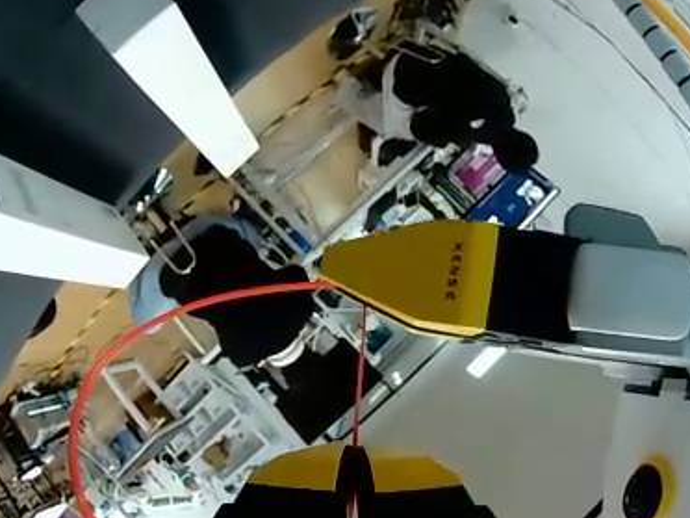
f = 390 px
The depth gap between the point at column 481, row 234 and the farther point at column 620, row 82 is 1.77 metres.
The point at column 180, row 515 and the point at column 275, row 394 are 2.53 metres apart.
The range offset of the point at column 127, row 188 beyond the point at column 651, row 286 is 0.43 metres.
